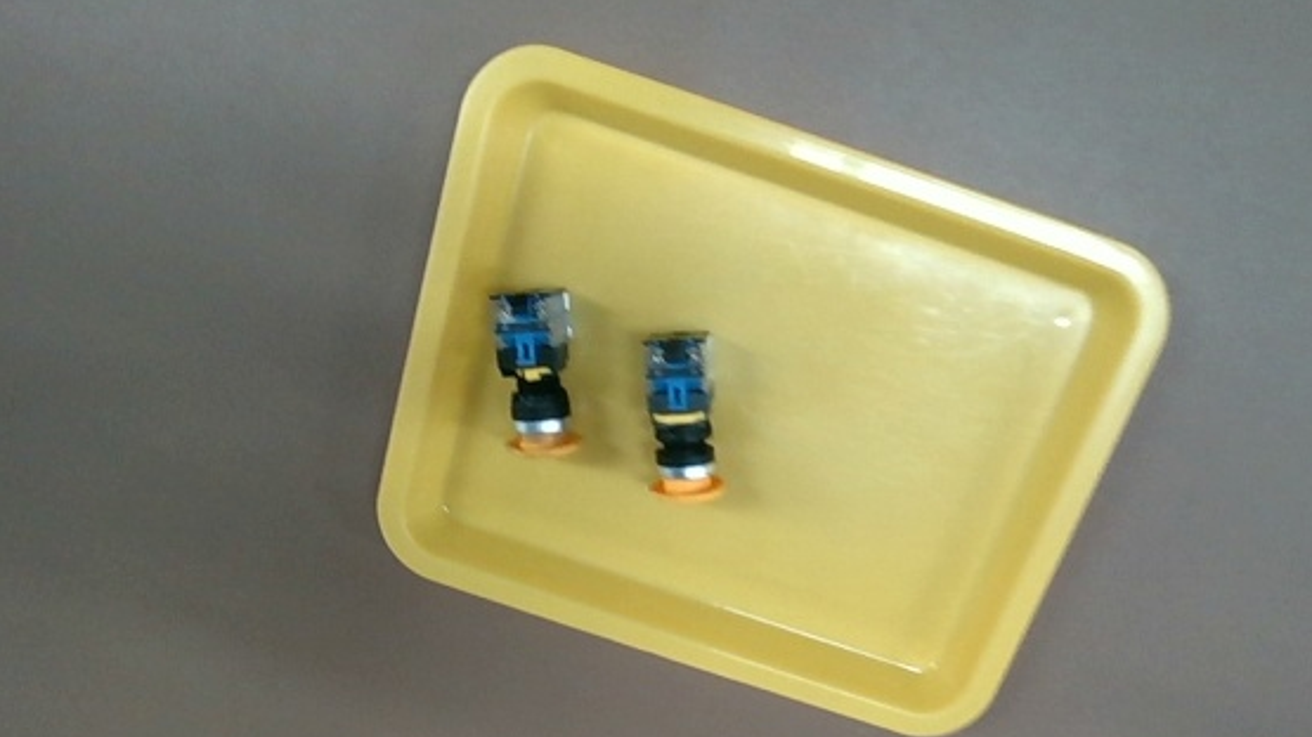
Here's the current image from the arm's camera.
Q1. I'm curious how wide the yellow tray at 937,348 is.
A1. 33.0 cm.

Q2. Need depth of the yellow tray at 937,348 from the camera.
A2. 44.6 cm.

